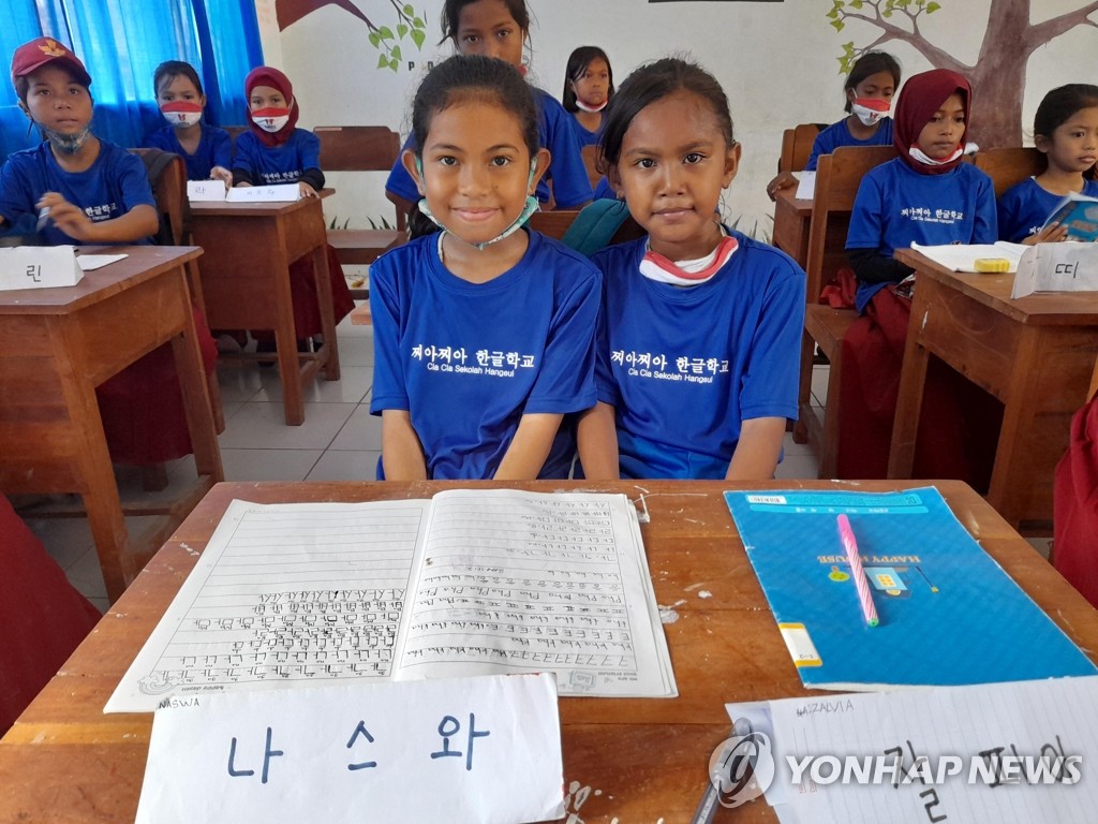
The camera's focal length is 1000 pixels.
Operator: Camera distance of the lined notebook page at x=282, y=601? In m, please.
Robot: 0.673 metres
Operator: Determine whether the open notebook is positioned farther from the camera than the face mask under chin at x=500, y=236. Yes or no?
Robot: no
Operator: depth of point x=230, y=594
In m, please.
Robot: 0.682 metres
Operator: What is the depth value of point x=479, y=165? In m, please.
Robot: 1.060 metres
